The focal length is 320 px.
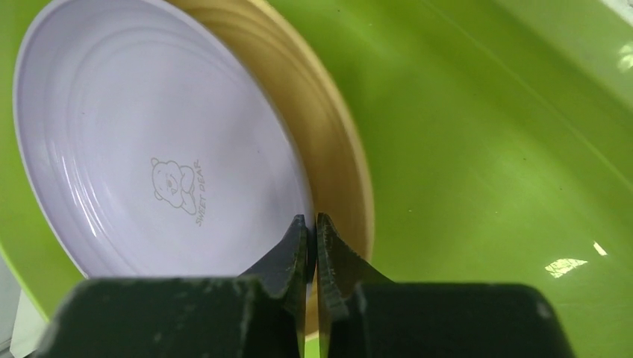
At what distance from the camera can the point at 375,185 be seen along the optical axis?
16.0cm

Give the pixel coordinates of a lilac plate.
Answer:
[149, 149]

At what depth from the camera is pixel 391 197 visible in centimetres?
15.7

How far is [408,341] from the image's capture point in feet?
0.099

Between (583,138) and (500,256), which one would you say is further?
(500,256)

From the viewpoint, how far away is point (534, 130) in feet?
0.396

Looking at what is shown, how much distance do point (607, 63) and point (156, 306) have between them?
0.146 meters

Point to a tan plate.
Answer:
(336, 149)

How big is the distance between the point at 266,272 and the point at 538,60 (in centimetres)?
11.9

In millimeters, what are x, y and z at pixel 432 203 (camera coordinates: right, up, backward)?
(54, -10, -149)

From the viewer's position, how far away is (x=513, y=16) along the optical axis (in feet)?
0.375

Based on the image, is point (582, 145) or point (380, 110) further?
point (380, 110)

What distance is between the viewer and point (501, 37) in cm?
11.8

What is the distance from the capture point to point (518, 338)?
3.0 cm

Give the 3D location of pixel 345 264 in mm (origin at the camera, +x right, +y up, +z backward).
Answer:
(8, -22, -87)

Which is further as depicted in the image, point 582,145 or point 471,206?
point 471,206

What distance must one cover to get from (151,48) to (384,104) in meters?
0.114

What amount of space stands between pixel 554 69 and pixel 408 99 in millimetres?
52

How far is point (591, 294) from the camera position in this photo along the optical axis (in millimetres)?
129
